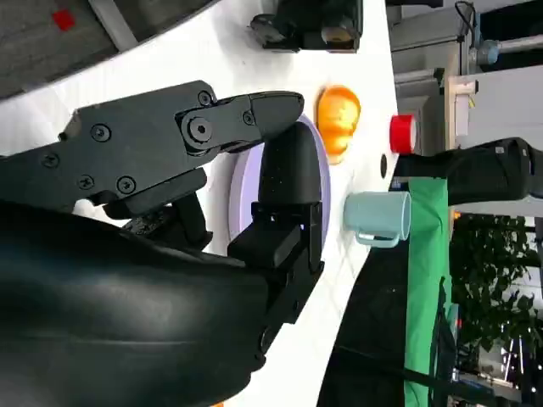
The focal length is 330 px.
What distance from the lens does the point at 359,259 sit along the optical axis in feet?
2.142

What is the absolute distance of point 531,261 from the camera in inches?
156.38

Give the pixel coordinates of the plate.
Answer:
(242, 191)

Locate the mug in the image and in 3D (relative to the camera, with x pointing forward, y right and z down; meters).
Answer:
[380,216], at (0.520, 0.170, 0.016)

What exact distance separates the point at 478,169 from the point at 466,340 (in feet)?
12.544

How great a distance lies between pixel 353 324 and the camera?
94.0 cm

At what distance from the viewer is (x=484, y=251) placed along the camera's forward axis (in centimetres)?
408.8

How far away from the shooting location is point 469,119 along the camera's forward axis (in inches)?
77.81

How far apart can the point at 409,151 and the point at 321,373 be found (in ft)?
1.824

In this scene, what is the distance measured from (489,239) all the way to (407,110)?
2894 mm

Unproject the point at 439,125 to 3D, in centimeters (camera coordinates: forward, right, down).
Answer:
(201.6, 102.5, -49.2)

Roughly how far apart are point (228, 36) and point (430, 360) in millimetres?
983

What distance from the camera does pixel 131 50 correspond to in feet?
0.643

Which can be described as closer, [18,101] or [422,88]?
[18,101]

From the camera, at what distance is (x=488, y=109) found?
6.471 feet

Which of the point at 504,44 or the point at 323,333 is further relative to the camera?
the point at 504,44

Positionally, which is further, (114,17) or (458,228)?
(458,228)

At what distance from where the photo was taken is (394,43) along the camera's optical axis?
2.204m

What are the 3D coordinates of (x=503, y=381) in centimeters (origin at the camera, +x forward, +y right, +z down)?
(398.2, 280.2, 211.9)
